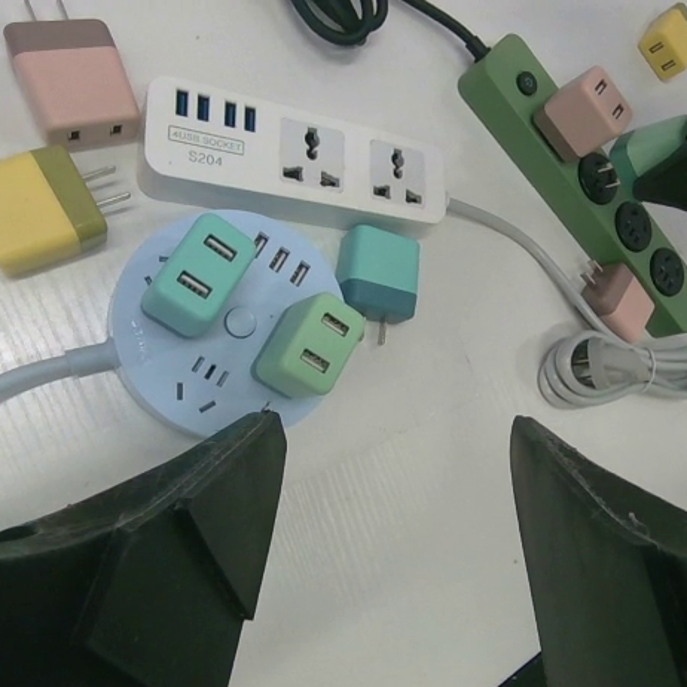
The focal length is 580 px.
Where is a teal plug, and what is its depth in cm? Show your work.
Location: (186, 298)
Edge pixels: (166, 327), (235, 228)
Apparent span = sqrt((235 - 166)^2 + (327 - 228)^2) = 121 px
Real span: about 4.9 cm
Distance from the camera = focal length * real span / apparent span = 580 * 4.9 / 121 = 23.5 cm
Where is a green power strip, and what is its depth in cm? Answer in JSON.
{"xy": [506, 86], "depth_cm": 36.6}
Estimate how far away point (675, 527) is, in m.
0.076
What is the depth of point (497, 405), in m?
0.372
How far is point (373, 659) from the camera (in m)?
0.315
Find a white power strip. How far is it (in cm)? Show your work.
Location: (222, 149)
Edge pixels: (145, 135), (444, 185)
Apparent span = sqrt((444 - 145)^2 + (185 - 135)^2) = 303 px
Real span: about 15.5 cm
Distance from the camera = focal length * real span / apparent span = 580 * 15.5 / 303 = 29.7 cm
